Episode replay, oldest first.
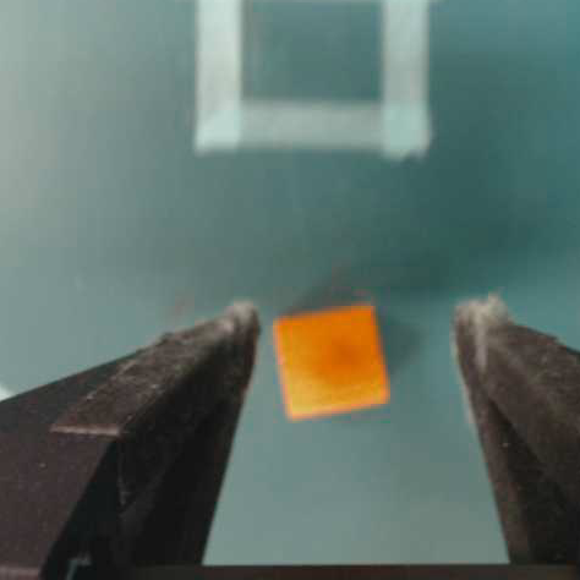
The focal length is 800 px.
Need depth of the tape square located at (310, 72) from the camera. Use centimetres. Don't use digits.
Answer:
Twenty-three centimetres
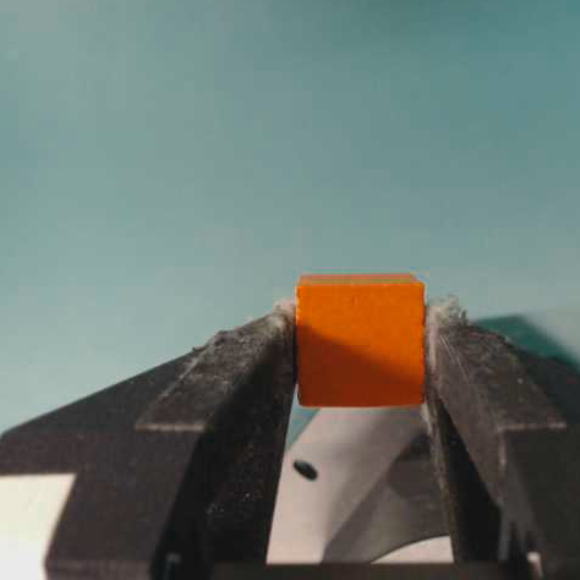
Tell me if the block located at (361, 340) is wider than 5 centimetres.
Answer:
No
